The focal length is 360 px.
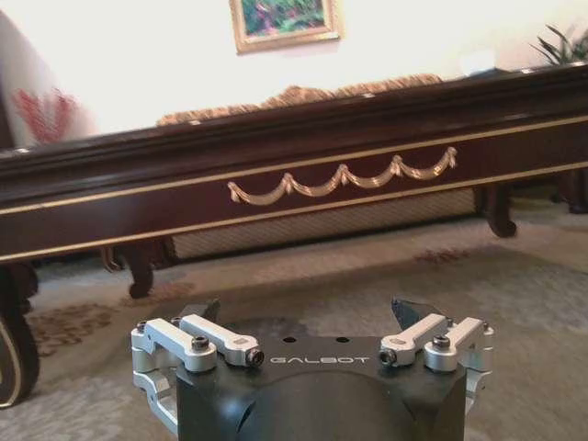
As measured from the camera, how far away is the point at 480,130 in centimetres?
71.2

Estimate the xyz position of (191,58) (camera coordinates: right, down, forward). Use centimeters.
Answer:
(-75.7, -128.0, 276.4)

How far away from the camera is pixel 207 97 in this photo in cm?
280.1

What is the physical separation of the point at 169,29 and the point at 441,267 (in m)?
2.65

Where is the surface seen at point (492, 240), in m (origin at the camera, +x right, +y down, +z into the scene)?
(0.846, 0.069, 1.485)

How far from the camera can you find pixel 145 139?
0.67m

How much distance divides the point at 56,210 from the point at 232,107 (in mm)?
1982

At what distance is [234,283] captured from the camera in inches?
57.78

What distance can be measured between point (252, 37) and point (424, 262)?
2273 millimetres

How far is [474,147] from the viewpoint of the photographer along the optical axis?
0.72m

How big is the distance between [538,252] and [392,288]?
567 mm

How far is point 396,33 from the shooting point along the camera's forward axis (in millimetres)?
2762

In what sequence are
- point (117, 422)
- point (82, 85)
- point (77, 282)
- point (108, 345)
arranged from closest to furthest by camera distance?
point (117, 422)
point (108, 345)
point (77, 282)
point (82, 85)

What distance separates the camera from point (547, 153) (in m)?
0.73

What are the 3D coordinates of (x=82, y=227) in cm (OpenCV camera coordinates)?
(-41.6, 0.8, 71.7)

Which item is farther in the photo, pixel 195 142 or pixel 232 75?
pixel 232 75

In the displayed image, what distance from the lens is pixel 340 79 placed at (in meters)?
2.80

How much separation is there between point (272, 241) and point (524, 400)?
60.03 inches

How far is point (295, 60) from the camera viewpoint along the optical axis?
9.125 ft

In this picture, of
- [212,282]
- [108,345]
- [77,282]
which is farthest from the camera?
[77,282]

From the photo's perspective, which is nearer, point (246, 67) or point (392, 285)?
point (392, 285)

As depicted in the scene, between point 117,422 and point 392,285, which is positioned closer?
point 117,422

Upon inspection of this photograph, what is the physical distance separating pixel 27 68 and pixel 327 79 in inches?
91.50
